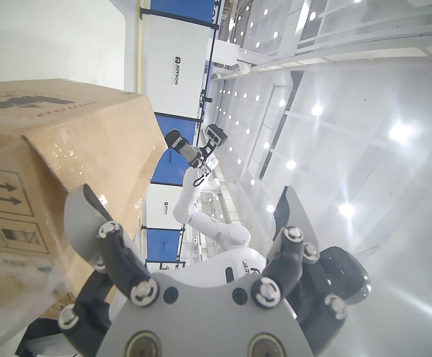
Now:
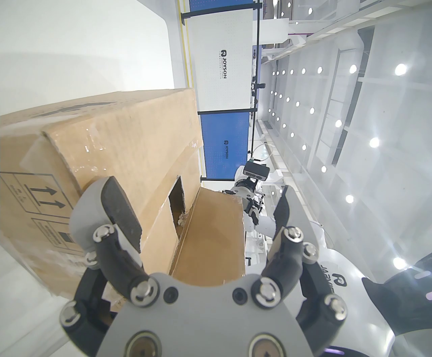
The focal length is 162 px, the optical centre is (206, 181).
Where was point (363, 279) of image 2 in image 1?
hidden
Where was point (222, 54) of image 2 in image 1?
[176, 60]
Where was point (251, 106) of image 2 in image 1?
[198, 116]
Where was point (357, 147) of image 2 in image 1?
[278, 167]
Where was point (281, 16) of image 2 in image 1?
[234, 41]
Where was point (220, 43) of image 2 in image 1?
[175, 49]
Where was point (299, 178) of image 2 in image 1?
[233, 188]
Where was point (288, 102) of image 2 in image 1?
[230, 119]
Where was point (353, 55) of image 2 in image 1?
[283, 92]
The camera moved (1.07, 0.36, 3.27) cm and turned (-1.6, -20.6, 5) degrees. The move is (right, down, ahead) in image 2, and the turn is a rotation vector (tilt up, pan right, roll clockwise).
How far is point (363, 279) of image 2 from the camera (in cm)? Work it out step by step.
In image 1: hidden, so can't triangulate
Estimated depth ≈ 38.6 cm
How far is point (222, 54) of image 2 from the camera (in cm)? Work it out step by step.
In image 1: (176, 60)
Lens distortion: too large to triangulate
Estimated depth ≈ 237.3 cm
